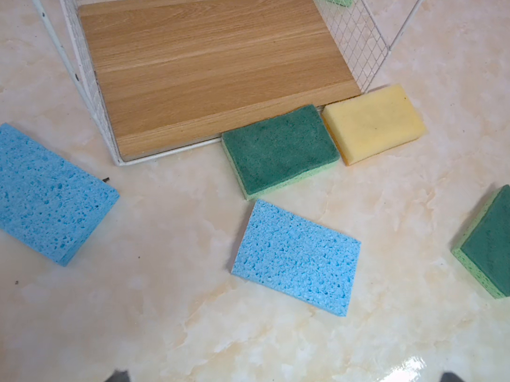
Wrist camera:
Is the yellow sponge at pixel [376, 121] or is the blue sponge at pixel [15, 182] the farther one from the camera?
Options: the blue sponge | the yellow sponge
the yellow sponge
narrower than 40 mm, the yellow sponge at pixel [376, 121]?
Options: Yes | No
No
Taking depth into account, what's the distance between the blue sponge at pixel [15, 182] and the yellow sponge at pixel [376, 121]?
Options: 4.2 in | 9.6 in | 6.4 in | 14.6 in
14.6 in
